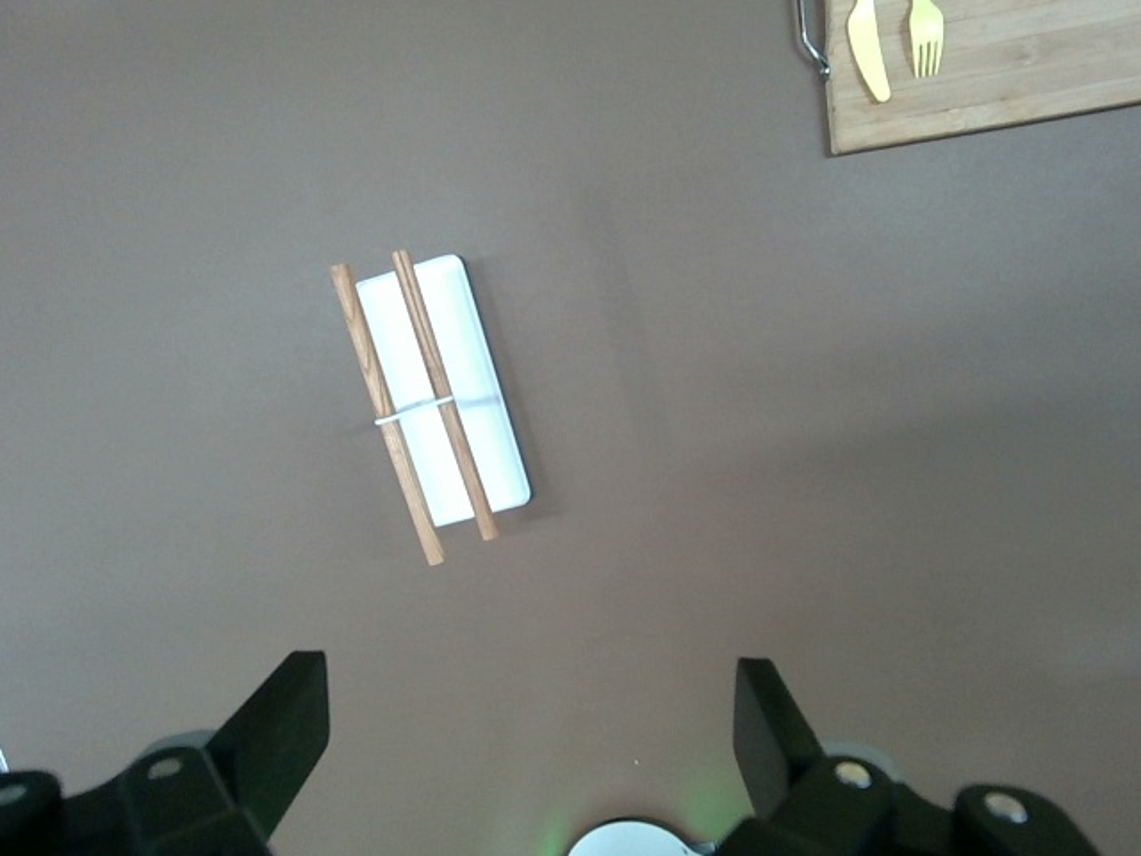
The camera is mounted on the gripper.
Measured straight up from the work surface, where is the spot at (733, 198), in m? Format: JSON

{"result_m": 0.000}

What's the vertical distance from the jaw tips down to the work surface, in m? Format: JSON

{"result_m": 0.491}

